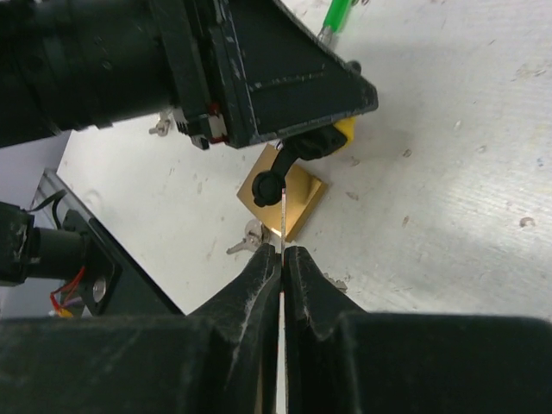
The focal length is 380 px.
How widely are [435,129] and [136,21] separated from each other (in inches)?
6.69

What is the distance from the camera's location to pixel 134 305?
15.91 inches

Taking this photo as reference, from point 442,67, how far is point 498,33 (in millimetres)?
33

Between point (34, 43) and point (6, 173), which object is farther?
point (6, 173)

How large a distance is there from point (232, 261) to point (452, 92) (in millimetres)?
207

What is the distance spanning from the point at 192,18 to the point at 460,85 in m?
0.156

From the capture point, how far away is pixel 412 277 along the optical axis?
0.212m

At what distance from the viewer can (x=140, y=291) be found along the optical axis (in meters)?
0.402

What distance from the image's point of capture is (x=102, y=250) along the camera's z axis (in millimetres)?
464

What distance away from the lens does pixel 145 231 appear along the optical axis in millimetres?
424

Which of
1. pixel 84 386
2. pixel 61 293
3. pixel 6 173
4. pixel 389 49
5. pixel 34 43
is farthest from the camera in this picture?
pixel 6 173

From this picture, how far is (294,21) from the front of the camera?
168 mm

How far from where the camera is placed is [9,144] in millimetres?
168

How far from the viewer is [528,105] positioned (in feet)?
0.621

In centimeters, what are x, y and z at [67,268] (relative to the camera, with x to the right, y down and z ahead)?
(-25.8, 7.7, 47.1)

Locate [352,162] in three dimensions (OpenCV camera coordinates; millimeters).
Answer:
(53, -31, 257)

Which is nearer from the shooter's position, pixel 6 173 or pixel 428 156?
pixel 428 156

